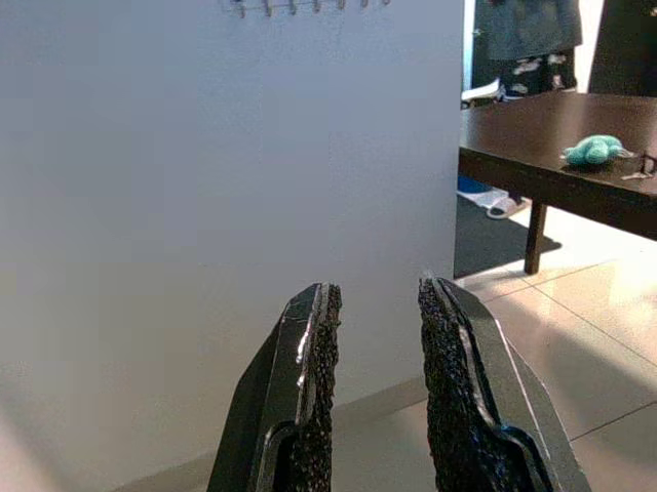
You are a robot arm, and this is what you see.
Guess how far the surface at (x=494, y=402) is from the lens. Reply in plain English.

About 7cm from the camera.

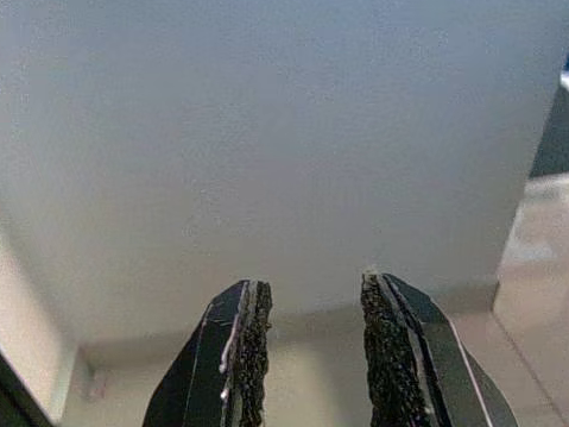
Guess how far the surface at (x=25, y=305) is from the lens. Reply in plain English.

About 80cm from the camera.

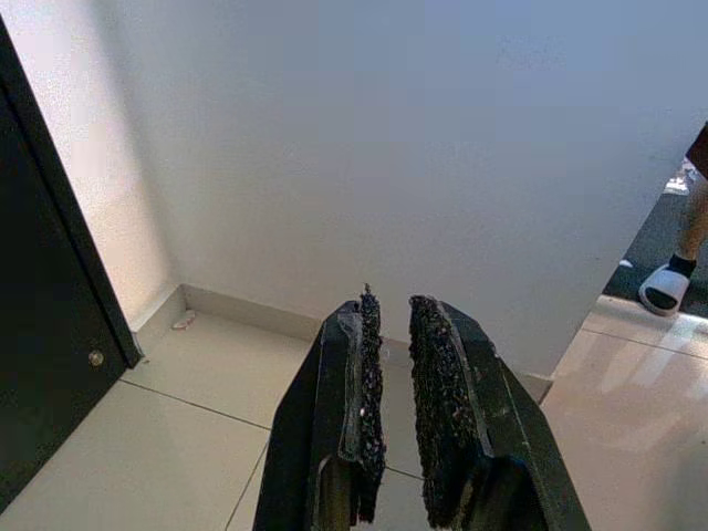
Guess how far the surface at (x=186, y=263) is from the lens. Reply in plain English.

About 106cm from the camera.

